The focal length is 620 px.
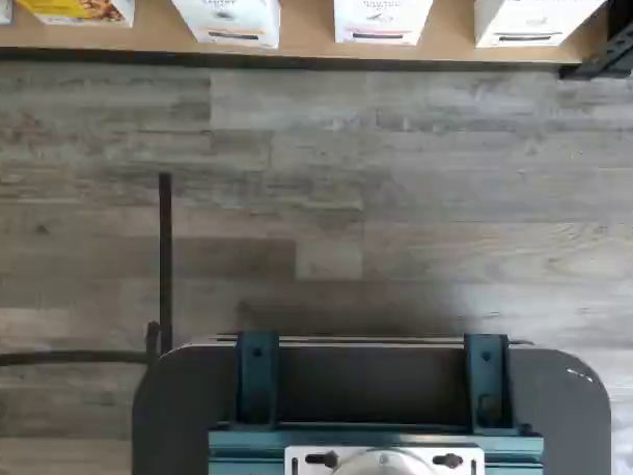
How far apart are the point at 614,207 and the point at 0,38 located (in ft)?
3.167

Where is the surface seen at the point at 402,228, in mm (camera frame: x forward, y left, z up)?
(985, -135, 14)

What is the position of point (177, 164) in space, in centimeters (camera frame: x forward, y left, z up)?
(100.4, 22.0, 11.6)

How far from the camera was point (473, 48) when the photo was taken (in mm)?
917

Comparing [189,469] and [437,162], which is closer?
[189,469]

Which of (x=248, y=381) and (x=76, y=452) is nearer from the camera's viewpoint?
(x=248, y=381)

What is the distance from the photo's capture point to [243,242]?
996 mm

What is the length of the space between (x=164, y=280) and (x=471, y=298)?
48.7 centimetres

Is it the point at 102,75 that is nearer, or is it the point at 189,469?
the point at 189,469

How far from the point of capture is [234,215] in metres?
0.998

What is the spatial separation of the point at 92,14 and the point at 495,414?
2.416ft

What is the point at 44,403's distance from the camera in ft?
3.294

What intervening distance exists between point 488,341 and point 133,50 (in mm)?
665

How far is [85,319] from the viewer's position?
3.292ft

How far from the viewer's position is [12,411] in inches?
39.60

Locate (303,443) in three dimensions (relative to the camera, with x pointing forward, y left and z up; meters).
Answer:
(0.616, 0.013, -0.204)

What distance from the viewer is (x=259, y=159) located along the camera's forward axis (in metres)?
0.999

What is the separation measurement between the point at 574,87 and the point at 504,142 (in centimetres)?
13.7

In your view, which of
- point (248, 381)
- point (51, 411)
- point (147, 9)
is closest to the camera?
point (248, 381)

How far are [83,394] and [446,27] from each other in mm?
792

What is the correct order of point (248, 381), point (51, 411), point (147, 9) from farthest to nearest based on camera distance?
point (51, 411) > point (147, 9) > point (248, 381)

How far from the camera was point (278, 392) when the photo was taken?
66.4 cm

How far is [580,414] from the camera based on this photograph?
2.121 ft
